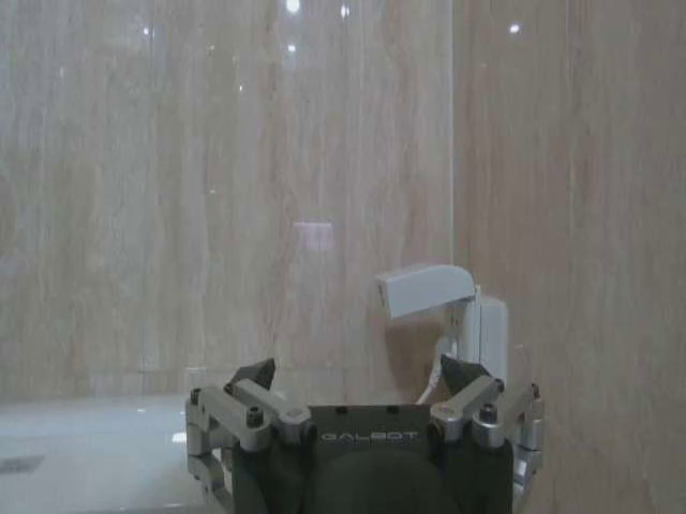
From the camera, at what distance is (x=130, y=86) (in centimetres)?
48.8

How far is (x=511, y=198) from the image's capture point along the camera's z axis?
414mm

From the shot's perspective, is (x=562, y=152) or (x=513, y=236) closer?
(x=562, y=152)

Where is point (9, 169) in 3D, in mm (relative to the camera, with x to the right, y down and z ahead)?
(-448, -100, 450)

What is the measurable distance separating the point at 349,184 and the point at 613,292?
32.9cm

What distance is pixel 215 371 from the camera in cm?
46.2

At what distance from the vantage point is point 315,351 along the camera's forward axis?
1.549 ft

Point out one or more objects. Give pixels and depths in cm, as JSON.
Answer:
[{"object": "wall box", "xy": [426, 289], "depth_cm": 41.5}]

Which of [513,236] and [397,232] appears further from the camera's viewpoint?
[397,232]

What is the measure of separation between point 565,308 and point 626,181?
102 mm

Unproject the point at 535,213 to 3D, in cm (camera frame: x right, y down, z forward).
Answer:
(20.4, -4.6, 37.3)

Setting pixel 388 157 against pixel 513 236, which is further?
pixel 388 157

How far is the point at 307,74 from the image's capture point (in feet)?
1.705

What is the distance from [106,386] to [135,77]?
0.324 metres

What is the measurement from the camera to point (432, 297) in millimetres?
416

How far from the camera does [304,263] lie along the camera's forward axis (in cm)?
48.4

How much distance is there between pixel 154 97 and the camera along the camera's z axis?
1.609 feet

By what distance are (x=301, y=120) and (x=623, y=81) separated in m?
0.378
